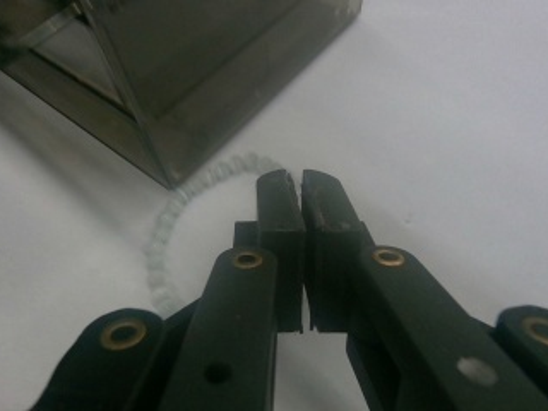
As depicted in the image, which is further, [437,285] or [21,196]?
[21,196]

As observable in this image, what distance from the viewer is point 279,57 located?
0.150 meters

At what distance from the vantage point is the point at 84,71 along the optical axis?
0.347 ft

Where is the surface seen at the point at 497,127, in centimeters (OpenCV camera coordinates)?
(8.9, -3.1, 14.9)

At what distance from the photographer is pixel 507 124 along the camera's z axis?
15.0cm

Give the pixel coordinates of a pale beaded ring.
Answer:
(172, 225)

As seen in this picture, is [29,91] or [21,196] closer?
[21,196]

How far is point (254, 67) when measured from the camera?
13.9 cm

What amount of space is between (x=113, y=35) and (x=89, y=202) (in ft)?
0.230

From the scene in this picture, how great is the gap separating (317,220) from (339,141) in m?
0.074

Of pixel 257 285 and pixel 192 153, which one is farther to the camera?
pixel 192 153

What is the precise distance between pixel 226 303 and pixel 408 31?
6.83 inches

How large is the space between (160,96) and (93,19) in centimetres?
2.9

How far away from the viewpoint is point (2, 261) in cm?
12.6

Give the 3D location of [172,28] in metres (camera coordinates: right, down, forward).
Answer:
(-0.027, -0.048, 0.100)

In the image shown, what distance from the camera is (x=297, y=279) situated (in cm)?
8.2

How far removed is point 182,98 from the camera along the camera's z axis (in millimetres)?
116

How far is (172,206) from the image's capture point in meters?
0.134
